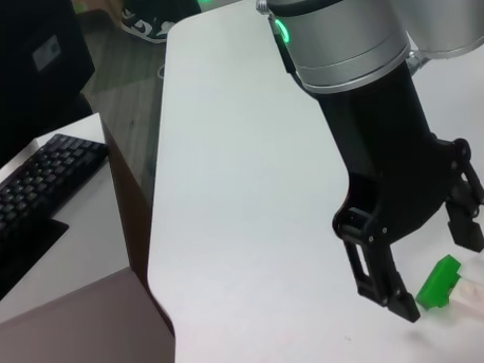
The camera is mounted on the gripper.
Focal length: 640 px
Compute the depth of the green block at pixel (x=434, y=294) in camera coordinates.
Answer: 373mm.
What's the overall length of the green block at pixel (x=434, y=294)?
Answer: 34mm.
